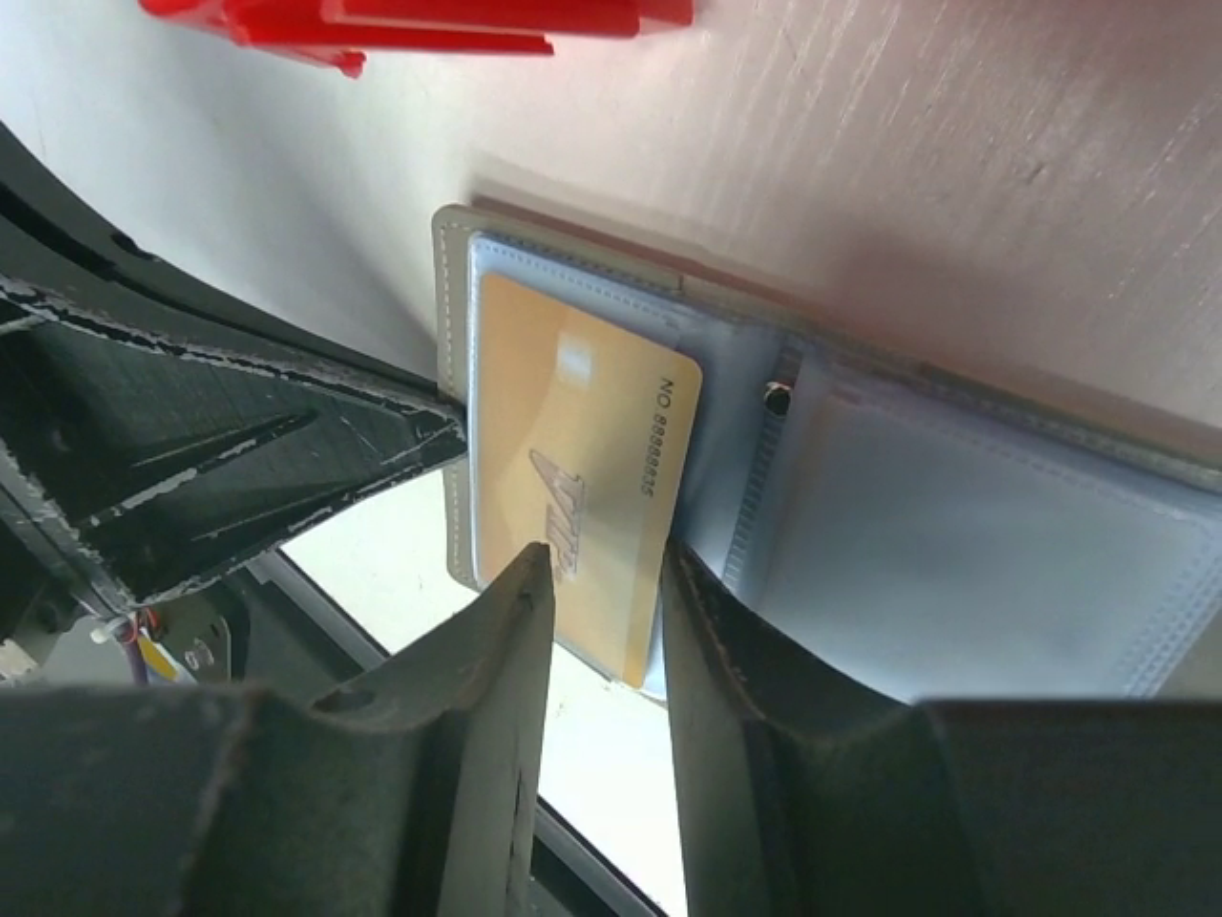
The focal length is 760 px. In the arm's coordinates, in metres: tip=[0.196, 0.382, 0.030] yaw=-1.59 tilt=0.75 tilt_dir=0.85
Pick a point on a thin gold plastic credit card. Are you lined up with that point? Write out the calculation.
Thin gold plastic credit card: at (575, 461)
Where the gripper would land if lowered straight down: (637, 520)
Error right in the picture: about -0.016 m
Error up in the picture: about 0.010 m
Picture right, in the arm's axes = (cos(yaw), sin(yaw)) = (cos(-1.59), sin(-1.59)) = (-0.019, -1.000)
Picture up, in the arm's axes = (-sin(yaw), cos(yaw)) = (1.000, -0.019)
Move = error right * picture right + error up * picture up = -0.016 * (-0.019, -1.000) + 0.010 * (1.000, -0.019) = (0.010, 0.016) m
Goal = tip + move = (0.196, 0.382) + (0.010, 0.016) = (0.206, 0.398) m
Length of the move = sqrt(0.010^2 + 0.016^2) = 0.019 m
Lined up (within 0.02 m)? 0.019 < 0.02, so yes
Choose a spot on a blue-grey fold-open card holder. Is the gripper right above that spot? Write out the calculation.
Blue-grey fold-open card holder: at (955, 537)
Where the gripper would land if lowered straight down: (637, 520)
Error right in the picture: about 0.060 m
Error up in the picture: about 0.015 m, after correcting for the viewing angle (in raw pixels, the point is below the landing spot)
Picture right, in the arm's axes = (cos(yaw), sin(yaw)) = (cos(-1.59), sin(-1.59)) = (-0.019, -1.000)
Picture up, in the arm's axes = (-sin(yaw), cos(yaw)) = (1.000, -0.019)
Move = error right * picture right + error up * picture up = 0.060 * (-0.019, -1.000) + 0.015 * (1.000, -0.019) = (0.014, -0.060) m
Goal = tip + move = (0.196, 0.382) + (0.014, -0.060) = (0.210, 0.322) m
Length of the move = sqrt(0.014^2 + (-0.060)^2) = 0.062 m
Lined up (within 0.02 m)? 0.062 >= 0.02, so no
